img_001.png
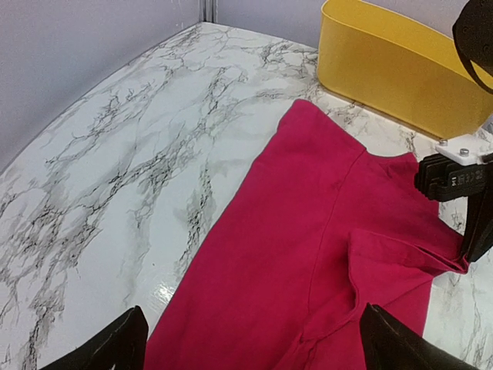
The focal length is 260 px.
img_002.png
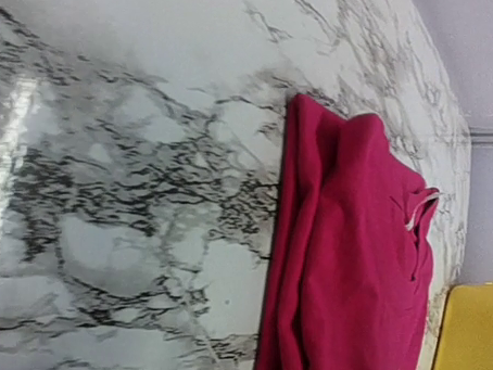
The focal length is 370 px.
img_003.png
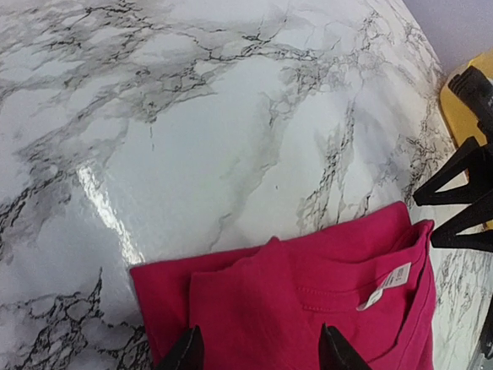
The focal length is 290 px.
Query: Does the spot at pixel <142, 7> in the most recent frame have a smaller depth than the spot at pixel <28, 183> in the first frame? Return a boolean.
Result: true
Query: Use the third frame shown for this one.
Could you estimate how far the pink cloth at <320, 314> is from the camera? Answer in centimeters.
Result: 15.6 cm
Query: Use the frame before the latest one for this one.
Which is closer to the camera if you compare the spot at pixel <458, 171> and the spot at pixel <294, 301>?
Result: the spot at pixel <294, 301>
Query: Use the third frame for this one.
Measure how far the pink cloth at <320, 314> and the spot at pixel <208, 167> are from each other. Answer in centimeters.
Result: 10.9 cm
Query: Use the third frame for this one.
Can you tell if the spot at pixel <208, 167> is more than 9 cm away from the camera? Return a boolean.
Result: true
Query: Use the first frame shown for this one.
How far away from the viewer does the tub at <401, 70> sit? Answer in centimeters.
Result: 27.4 cm
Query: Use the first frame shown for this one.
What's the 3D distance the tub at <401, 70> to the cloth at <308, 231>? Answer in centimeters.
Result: 24.4 cm
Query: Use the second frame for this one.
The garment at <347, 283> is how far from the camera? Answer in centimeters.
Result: 17.7 cm
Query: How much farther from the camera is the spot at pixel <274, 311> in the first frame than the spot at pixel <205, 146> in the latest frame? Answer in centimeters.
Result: 3.2 cm
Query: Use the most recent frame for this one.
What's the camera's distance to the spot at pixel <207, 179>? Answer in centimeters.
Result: 15.4 cm
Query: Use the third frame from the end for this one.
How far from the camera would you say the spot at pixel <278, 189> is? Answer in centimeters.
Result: 24.9 cm
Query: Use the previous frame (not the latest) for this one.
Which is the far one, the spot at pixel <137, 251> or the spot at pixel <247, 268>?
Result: the spot at pixel <247, 268>
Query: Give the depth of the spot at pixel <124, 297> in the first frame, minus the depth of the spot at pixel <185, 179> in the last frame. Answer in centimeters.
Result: 4.7 cm
